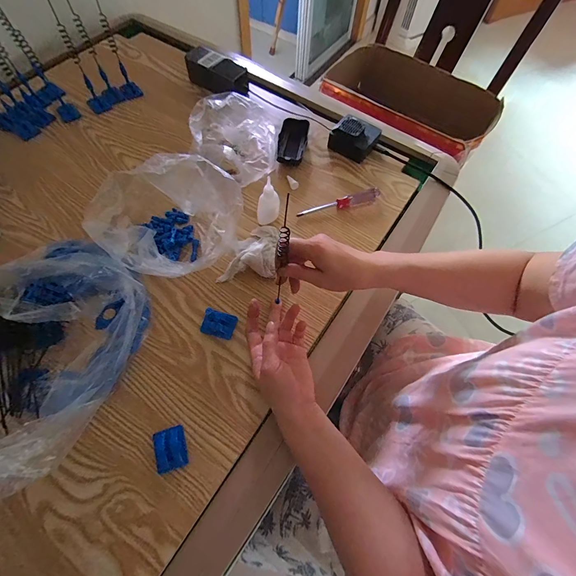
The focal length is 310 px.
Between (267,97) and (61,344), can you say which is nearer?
(61,344)

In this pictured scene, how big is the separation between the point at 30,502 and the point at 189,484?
169 millimetres

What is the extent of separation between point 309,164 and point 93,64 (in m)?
0.461

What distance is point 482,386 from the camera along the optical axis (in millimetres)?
312

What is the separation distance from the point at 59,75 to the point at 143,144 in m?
0.272

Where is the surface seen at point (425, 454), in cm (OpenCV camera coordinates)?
(15.4, 18.7, 34.6)

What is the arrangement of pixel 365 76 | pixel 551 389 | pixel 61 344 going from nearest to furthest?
pixel 551 389
pixel 61 344
pixel 365 76

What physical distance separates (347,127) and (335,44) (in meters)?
2.037

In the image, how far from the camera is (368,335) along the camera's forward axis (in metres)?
0.634

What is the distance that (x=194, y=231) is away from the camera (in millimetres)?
505

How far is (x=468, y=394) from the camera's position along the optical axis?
328 mm

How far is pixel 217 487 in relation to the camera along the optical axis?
34.9 centimetres

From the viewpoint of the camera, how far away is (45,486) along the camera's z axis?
13.54 inches

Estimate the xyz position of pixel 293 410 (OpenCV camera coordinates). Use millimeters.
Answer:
(6, 137, 344)

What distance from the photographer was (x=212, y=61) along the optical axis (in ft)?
2.079

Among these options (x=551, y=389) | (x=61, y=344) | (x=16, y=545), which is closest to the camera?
(x=551, y=389)

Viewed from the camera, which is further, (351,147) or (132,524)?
(351,147)

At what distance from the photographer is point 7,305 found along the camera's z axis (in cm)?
36.8

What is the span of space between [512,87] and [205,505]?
285.6 centimetres

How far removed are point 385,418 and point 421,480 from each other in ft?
0.443

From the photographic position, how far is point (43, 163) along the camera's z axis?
564 mm

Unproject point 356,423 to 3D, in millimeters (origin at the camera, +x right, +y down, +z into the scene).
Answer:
(116, 230, 524)
